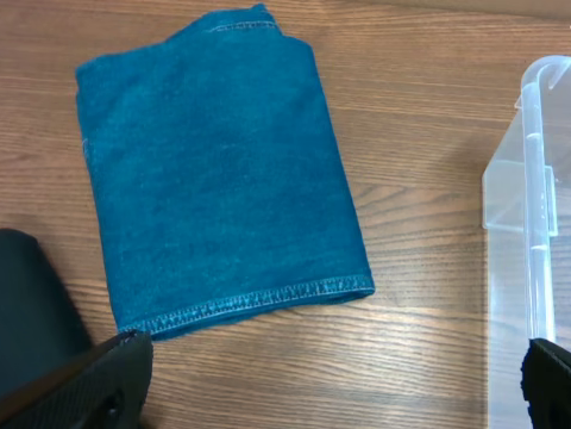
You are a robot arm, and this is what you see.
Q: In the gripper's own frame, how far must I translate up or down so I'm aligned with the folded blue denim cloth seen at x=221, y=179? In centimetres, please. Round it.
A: Down 5 centimetres.
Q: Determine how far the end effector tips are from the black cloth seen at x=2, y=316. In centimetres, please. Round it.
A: 34 centimetres.
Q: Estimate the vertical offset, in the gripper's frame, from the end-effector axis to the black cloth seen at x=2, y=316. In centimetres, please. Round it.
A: Down 14 centimetres.
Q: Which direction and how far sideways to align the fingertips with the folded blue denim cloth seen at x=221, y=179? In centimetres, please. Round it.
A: Left 10 centimetres.
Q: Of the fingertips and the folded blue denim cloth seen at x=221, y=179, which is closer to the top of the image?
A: The folded blue denim cloth seen at x=221, y=179.
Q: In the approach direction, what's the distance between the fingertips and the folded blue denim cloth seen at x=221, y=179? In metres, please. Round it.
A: 0.24 metres.
